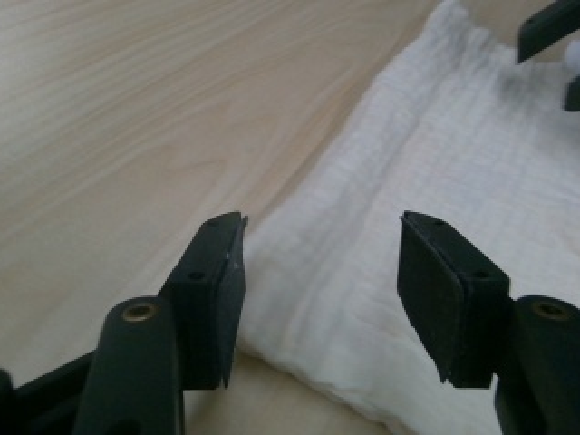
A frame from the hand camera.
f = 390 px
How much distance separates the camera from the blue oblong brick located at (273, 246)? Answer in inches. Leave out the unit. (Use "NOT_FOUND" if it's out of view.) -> NOT_FOUND
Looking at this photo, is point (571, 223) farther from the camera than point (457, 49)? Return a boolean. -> False
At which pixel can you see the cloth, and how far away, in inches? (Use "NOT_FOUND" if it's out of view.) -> (461, 209), 7.6 inches
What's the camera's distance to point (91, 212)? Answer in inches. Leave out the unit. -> 5.7
